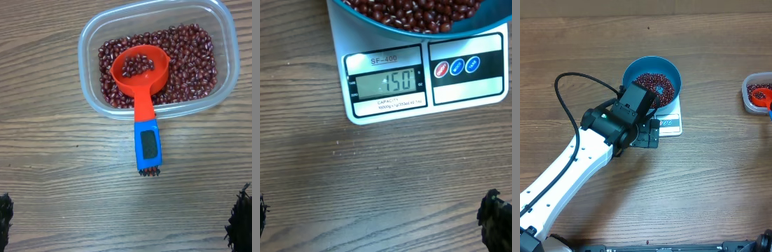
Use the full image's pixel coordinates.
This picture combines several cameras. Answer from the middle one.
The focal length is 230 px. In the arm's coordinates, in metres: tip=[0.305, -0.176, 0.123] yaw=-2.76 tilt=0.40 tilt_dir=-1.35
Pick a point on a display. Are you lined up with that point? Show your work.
Display: at (385, 83)
Going straight down, the gripper lands at: (366, 152)
Error right in the image ≈ 0.017 m
Error up in the image ≈ 0.066 m
Image right, in the arm's axes = (cos(yaw), sin(yaw)) = (cos(-2.76), sin(-2.76)) = (-0.928, -0.372)
Image up, in the arm's axes = (-sin(yaw), cos(yaw)) = (0.372, -0.928)
Move = error right × image right + error up × image up = 0.017 × (-0.928, -0.372) + 0.066 × (0.372, -0.928) = (0.009, -0.068) m
New position = tip + move = (0.305, -0.176) + (0.009, -0.068) = (0.314, -0.244) m
Distance to move = √(0.009² + (-0.068)²) = 0.069 m
Lined up (within 0.02 m)? 0.069 ≥ 0.02, so no
